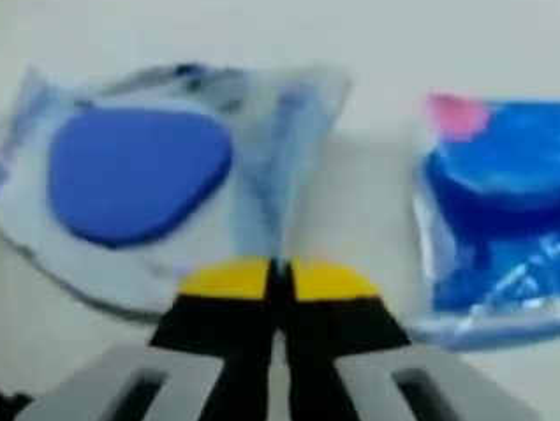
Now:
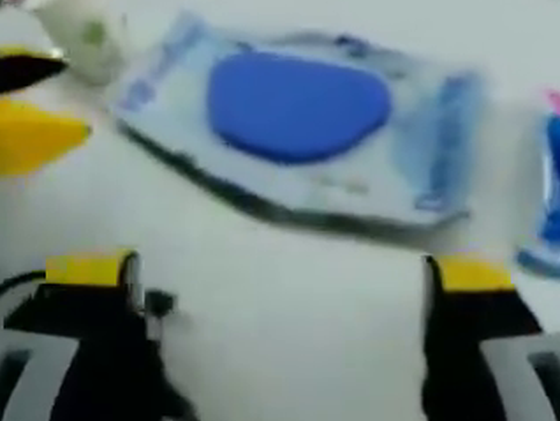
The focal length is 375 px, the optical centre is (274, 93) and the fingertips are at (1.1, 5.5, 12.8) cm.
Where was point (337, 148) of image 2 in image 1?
[172, 219]
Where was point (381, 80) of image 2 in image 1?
[218, 119]
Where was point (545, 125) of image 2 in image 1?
[422, 158]
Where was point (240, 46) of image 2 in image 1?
[80, 105]
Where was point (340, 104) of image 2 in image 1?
[174, 160]
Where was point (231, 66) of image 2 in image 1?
[69, 132]
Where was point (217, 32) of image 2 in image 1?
[61, 92]
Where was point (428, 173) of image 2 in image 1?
[264, 237]
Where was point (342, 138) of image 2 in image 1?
[177, 204]
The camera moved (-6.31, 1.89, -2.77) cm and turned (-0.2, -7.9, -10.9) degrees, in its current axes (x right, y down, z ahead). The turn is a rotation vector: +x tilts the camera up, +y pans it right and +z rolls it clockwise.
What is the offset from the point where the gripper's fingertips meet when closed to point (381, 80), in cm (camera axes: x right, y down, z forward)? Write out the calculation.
In image 1: (218, 119)
Lens distortion: small
Without the rotation = (218, 119) rotated by (0.2, 7.9, 10.9) degrees = (266, 111)
Parallax in x = 266 - 381 = -115 px
Pixels from centre = 266 - 274 = -8 px
Depth = (focal length * move right - pixels from centre * move ahead) / parallax = (375 * (-6.31) - (-8) * (-2.77)) / (-115) = (-2366.25 - 22.16) / (-115) = -2388.41 / (-115) = 20.8 cm
Right of the camera ~ 6.1 cm
Down from the camera ~ -0.8 cm
Offset = (right, down, depth) - fingertips = (6.1, -0.8, 20.8) - (1.1, 5.5, 12.8) = (5.0, -6.3, 8.0) cm
Between the fingers? no
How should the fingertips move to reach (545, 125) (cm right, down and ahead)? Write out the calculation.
In image 1: (422, 158)
Lens distortion: too large to triangulate
Depth by eye ~ 13.3 cm
Right of the camera ~ 11.9 cm
Down from the camera ~ 1.4 cm
Offset = (right, down, depth) - fingertips = (11.9, 1.4, 13.3) - (1.1, 5.5, 12.8) = (10.8, -4.1, 0.5) cm
Between the fingers? no
